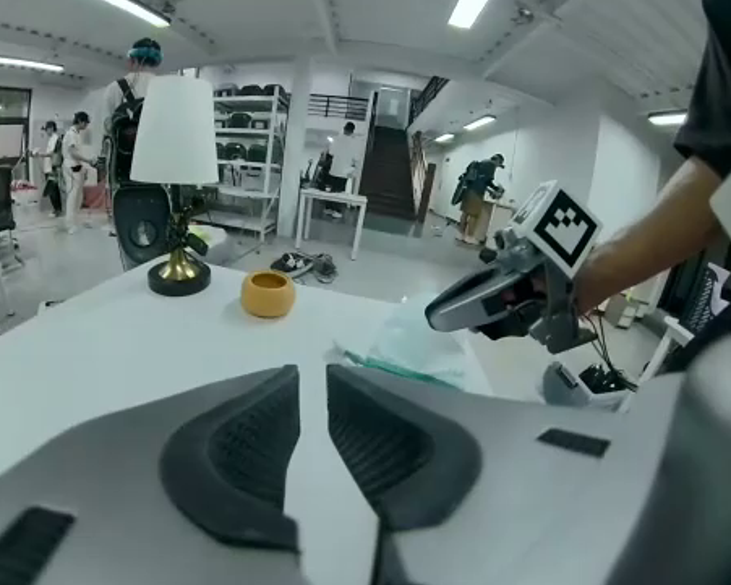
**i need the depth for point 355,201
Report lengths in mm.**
2646 mm

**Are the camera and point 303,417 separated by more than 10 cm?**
yep

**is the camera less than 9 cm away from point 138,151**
nope

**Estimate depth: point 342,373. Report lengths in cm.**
10.5 cm

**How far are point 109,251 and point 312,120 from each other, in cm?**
392.2 cm

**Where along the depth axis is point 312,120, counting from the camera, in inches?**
146.3 in

